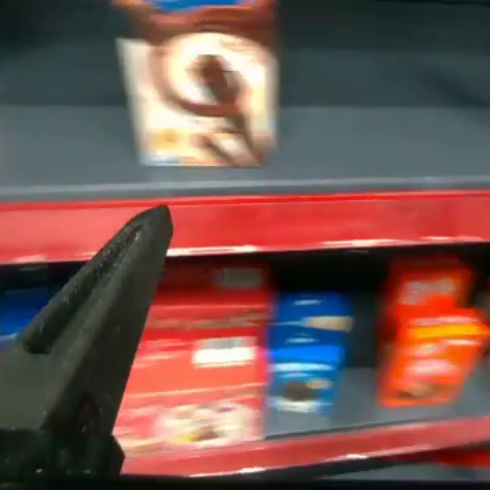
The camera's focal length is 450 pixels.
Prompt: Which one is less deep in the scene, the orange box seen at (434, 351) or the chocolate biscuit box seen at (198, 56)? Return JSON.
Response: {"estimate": "chocolate biscuit box"}

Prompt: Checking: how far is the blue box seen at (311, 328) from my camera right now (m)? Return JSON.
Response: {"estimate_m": 0.585}

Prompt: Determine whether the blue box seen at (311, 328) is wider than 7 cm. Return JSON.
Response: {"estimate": true}

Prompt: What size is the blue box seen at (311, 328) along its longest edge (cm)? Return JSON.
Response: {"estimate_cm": 16.6}

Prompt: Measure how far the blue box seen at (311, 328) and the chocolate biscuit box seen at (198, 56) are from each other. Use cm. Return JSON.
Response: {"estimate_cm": 38.9}

